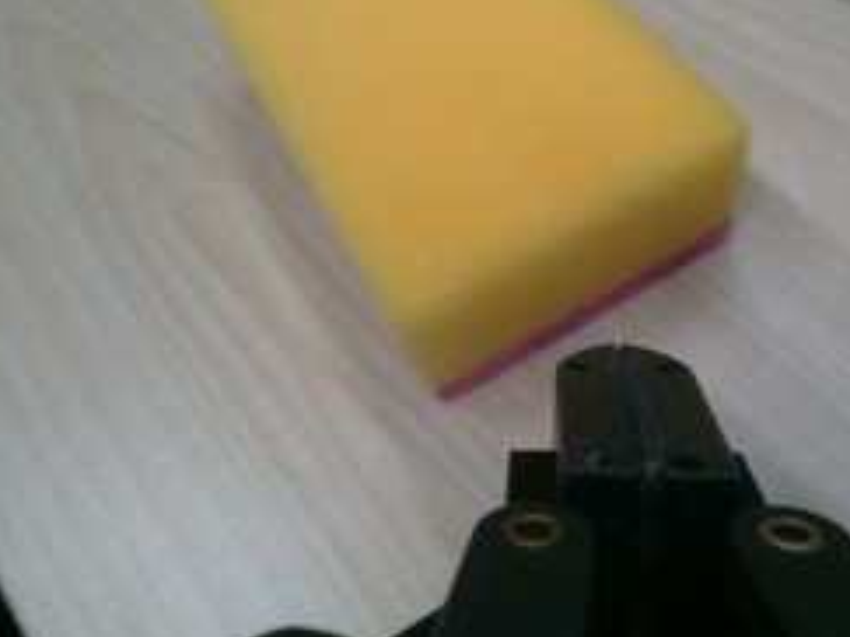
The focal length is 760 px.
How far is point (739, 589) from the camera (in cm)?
6.6
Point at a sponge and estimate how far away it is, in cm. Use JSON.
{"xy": [484, 124], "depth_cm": 13.4}
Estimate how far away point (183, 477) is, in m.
0.146
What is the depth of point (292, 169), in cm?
17.7
